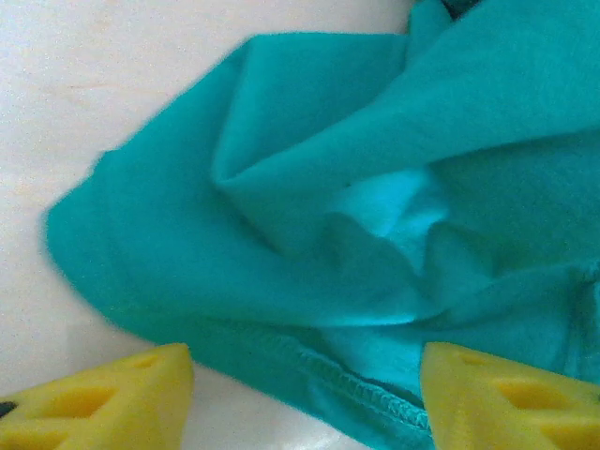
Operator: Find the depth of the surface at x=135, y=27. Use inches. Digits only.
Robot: 4
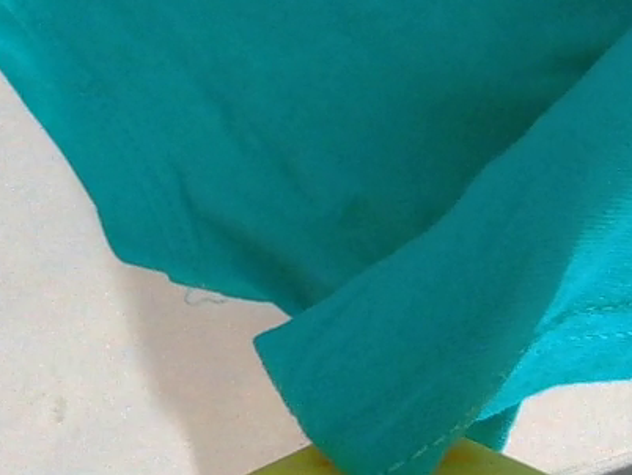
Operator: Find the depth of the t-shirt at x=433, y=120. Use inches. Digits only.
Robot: 7
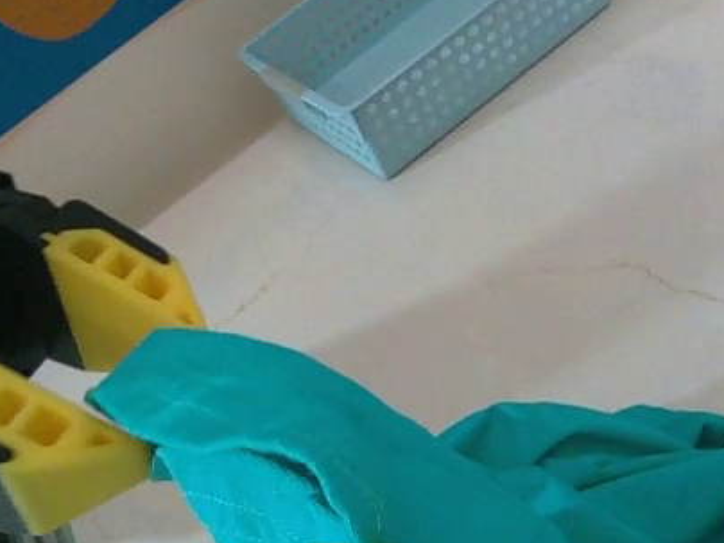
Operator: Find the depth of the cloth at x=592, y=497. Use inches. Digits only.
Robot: 12
